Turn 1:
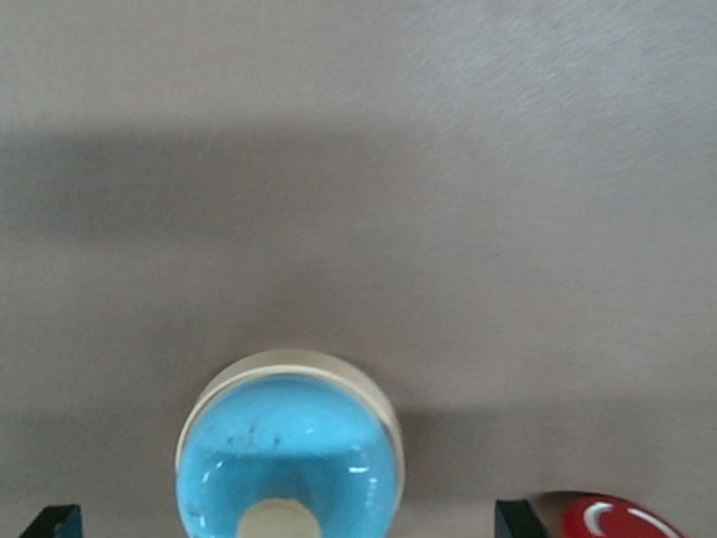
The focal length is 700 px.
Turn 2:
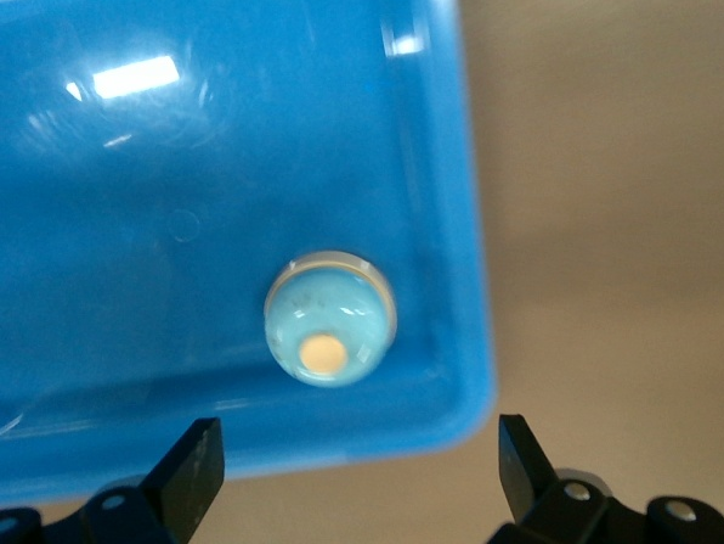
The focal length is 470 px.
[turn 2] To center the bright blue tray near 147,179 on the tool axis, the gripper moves 11 cm left and 9 cm up.
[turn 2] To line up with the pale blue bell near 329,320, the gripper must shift left.
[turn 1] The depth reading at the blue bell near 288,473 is 17 cm.
